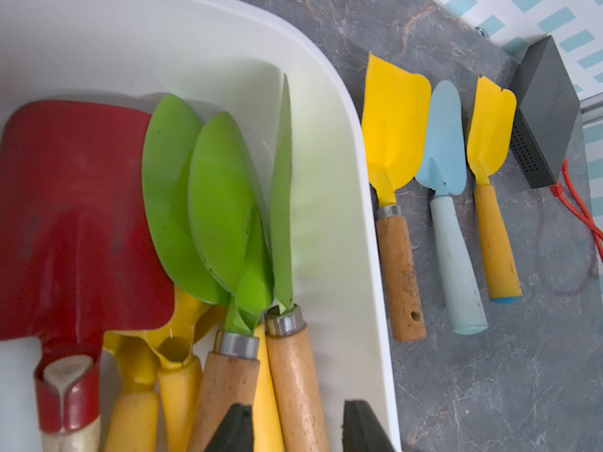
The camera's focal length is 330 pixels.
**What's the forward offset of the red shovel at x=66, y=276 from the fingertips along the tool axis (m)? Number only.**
0.036

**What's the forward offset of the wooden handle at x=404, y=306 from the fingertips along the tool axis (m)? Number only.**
0.110

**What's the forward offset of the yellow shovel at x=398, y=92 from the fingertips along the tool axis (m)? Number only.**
0.200

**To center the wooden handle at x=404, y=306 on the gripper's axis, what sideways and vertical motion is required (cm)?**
7.2 to the right, 4.6 down

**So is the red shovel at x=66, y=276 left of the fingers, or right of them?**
left

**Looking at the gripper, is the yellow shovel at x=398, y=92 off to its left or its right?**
right

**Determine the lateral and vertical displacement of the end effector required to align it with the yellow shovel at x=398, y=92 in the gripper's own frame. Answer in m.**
0.078 to the right, 0.068 up

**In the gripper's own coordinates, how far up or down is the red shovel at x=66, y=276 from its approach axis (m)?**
0.024 up

